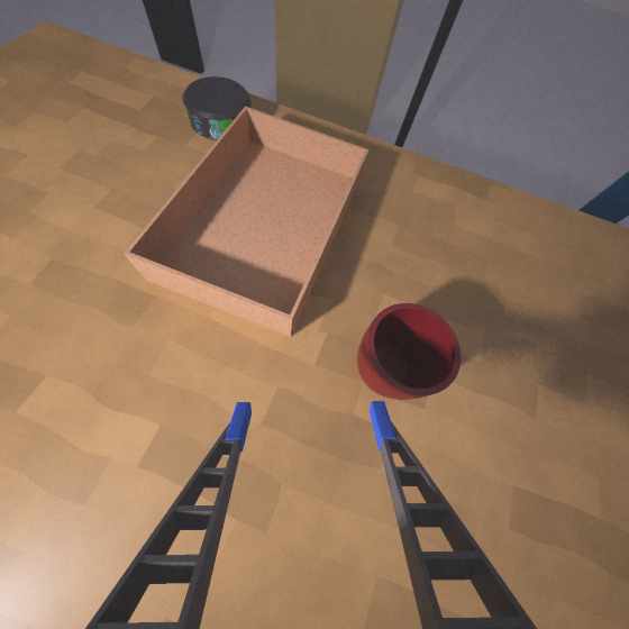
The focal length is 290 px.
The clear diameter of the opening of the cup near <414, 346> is 2.5 in.
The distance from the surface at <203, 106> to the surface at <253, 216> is 6.3 in.
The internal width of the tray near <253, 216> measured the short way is 6.0 in.
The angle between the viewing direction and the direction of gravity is 24°.
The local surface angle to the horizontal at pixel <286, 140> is 90°.
